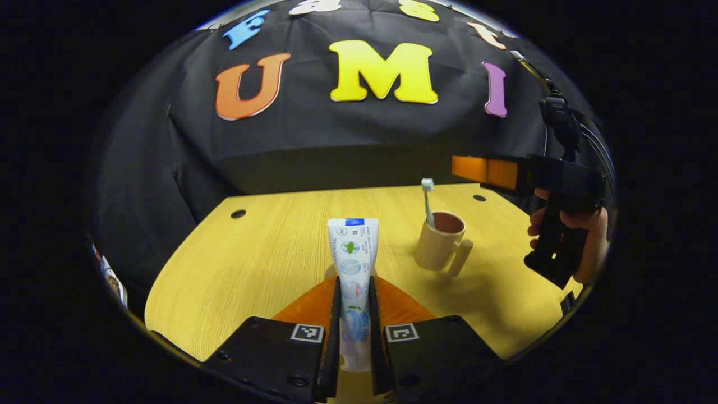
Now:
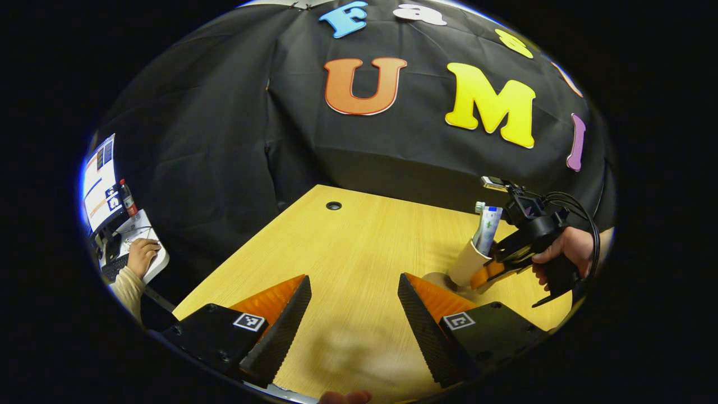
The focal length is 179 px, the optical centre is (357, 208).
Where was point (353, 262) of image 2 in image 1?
[253, 267]
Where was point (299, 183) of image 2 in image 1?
[211, 200]
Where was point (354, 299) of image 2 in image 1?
[258, 306]
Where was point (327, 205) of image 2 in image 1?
[232, 215]
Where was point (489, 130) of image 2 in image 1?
[381, 96]
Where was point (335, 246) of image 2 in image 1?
[236, 253]
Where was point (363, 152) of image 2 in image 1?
[255, 152]
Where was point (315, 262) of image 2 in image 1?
[219, 274]
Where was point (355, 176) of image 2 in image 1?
[255, 179]
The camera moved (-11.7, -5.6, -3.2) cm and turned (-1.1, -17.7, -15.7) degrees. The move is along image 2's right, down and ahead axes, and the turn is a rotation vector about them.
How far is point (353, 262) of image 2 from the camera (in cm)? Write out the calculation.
In image 1: (253, 267)
Lens distortion: too large to triangulate
Estimated depth ~ 36.3 cm
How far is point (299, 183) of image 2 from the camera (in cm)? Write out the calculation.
In image 1: (211, 200)
Lens distortion: too large to triangulate
Estimated depth ~ 71.4 cm
